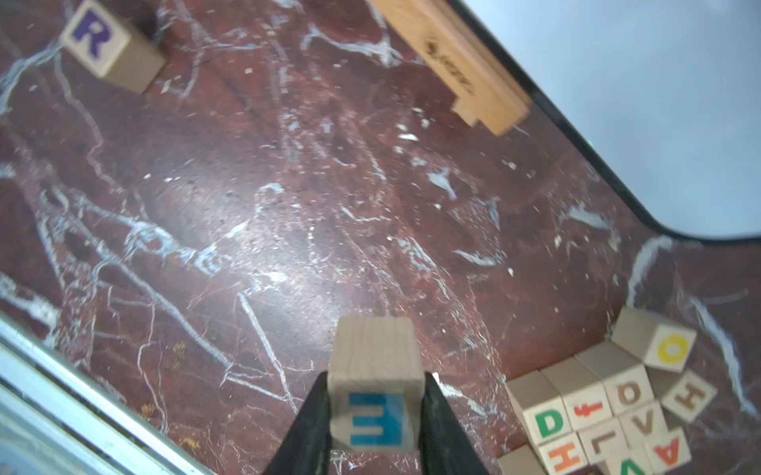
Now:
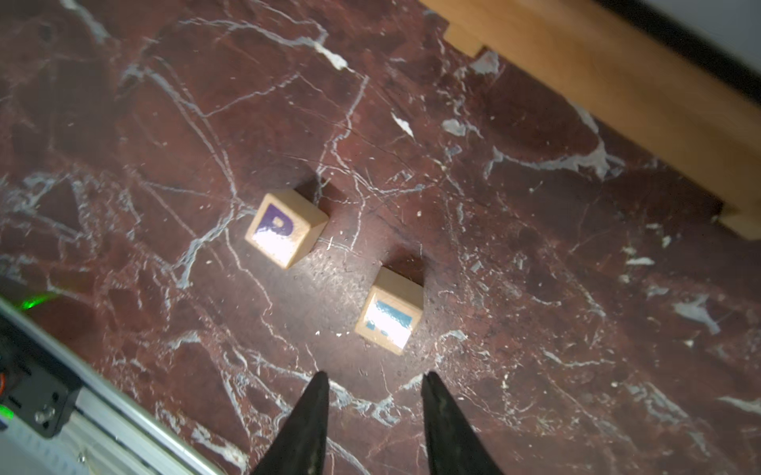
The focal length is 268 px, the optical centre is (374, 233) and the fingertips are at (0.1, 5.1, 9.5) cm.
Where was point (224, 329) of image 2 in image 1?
[45, 164]
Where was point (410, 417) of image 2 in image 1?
[229, 266]
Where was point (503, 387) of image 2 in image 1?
[309, 238]
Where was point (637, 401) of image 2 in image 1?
[404, 252]
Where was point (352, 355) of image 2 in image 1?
[180, 201]
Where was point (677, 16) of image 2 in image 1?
out of view
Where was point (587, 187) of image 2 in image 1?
[376, 70]
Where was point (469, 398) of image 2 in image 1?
[282, 248]
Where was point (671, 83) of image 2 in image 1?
out of view
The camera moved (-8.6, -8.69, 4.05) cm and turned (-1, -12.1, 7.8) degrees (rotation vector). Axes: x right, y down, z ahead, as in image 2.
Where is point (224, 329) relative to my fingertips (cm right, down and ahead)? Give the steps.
Match in image 1: (45, 164)
Lens distortion: small, but non-square pixels can throw off triangulation
Estimated depth ≈ 19.9 cm
Right of the camera ≈ -11.1 cm
Down from the camera ≈ 6.7 cm
Offset = (right, down, depth) - fingertips = (-11.1, 6.7, 19.9) - (0.1, 5.1, 9.5) = (-11.2, 1.6, 10.4) cm
Would closing now pinch that exact spot? no
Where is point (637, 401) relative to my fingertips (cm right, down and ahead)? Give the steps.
Match in image 1: (404, 252)
Lens distortion: small
With the camera's turn undone = (404, 252) rotated by (1, 12.1, -7.8) degrees = (466, 240)
Disparity in x = 466 - 637 = -171 px
Pixels from centre = 466 - 374 = 92 px
Depth = (focal length * move right - pixels from centre * move ahead) / disparity = (268 * (-8.6) - 92 * 4.05) / (-171) = (-2304.8 - 372.6) / (-171) = -2677.4 / (-171) = 15.7 cm
Right of the camera ≈ 15.5 cm
Down from the camera ≈ 9.3 cm
Offset = (right, down, depth) - fingertips = (15.5, 9.3, 15.7) - (0.1, 5.1, 9.5) = (15.4, 4.2, 6.2) cm
Would closing now pinch that exact spot? no
